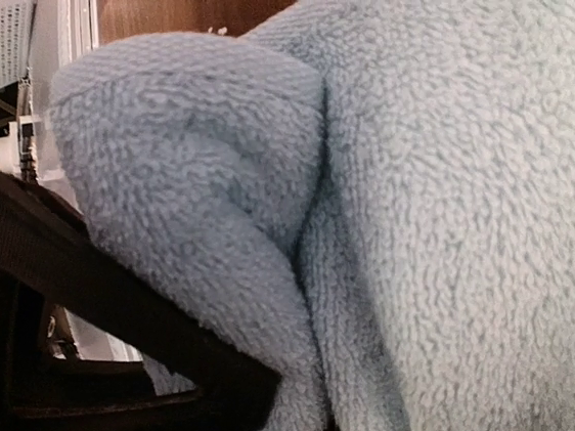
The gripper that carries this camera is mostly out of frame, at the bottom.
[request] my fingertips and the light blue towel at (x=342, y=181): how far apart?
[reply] 7.5 cm
